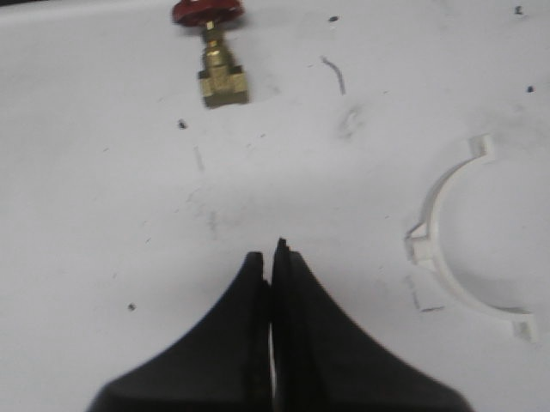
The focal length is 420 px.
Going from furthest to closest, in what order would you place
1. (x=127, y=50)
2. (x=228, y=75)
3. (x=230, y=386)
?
(x=127, y=50)
(x=228, y=75)
(x=230, y=386)

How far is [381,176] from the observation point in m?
0.321

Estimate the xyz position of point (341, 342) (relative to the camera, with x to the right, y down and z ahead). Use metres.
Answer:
(0.012, 0.028, 0.075)

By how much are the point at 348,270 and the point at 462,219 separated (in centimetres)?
9.4

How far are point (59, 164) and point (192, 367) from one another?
29.5cm

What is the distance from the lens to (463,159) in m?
0.322

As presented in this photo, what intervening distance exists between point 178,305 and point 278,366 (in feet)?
0.752

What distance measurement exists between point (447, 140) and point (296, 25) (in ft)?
0.483

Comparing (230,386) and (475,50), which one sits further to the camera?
(475,50)

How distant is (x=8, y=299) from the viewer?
30.6cm

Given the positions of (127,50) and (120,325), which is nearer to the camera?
(120,325)

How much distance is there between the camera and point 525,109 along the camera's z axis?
328 millimetres

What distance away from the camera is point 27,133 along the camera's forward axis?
1.045ft

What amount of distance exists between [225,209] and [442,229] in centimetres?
16.2

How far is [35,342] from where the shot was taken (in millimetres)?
303

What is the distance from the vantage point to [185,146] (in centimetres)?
32.0

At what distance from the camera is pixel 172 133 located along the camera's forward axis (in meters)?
0.321

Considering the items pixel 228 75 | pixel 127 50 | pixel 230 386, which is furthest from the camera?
pixel 127 50

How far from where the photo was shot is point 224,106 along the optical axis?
324 millimetres

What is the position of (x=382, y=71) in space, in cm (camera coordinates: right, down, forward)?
(8.3, -9.0, 33.0)

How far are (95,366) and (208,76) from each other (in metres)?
0.222

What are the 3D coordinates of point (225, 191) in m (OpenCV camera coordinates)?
(-0.038, 0.004, 0.317)
